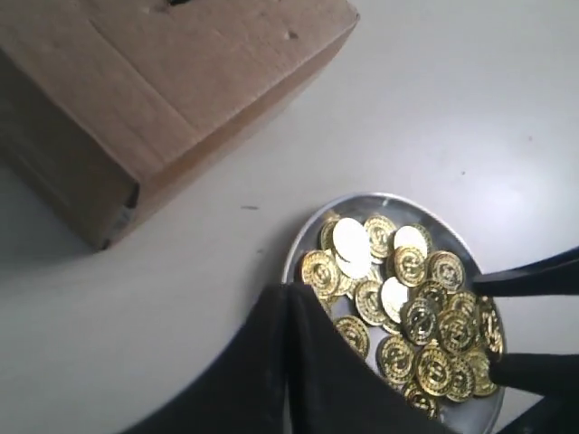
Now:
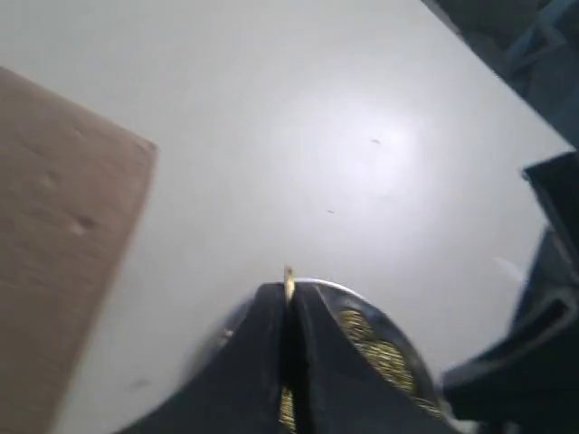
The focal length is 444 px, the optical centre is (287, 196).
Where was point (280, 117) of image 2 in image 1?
[443, 79]
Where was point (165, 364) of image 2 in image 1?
[280, 215]
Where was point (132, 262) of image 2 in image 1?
[282, 128]
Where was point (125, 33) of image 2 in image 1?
out of view
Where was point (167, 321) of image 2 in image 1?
[293, 185]
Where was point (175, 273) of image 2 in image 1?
[311, 154]
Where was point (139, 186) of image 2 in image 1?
[338, 32]
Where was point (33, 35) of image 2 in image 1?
out of view
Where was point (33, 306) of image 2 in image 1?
[240, 68]
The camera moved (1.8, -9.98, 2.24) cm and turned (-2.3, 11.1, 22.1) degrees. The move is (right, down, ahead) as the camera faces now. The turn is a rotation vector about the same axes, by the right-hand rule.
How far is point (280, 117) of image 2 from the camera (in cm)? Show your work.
Same point in image 1: (443, 79)
Lens distortion: small
With the camera's turn undone = (443, 79) rotated by (2.3, -11.1, -22.1) degrees = (298, 32)
Parallax in y = 32 - 117 = -85 px
Pixels from centre = 32 - 196 = -164 px
Depth = (focal length × move down - pixels from centre × move ahead) / parallax = (444 × (-9.98) - (-164) × 2.24) / (-85) = (-4431.12 - (-367.36)) / (-85) = -4063.76 / (-85) = 47.8 cm
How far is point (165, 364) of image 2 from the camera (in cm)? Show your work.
Same point in image 1: (280, 215)
Lens distortion: small
With the camera's turn undone = (280, 215) rotated by (2.3, -11.1, -22.1) degrees = (199, 216)
Parallax in y = 216 - 364 = -148 px
Pixels from centre = 216 - 196 = 20 px
Depth = (focal length × move down - pixels from centre × move ahead) / parallax = (444 × (-9.98) - 20 × 2.24) / (-148) = (-4431.12 - 44.8) / (-148) = -4475.92 / (-148) = 30.2 cm
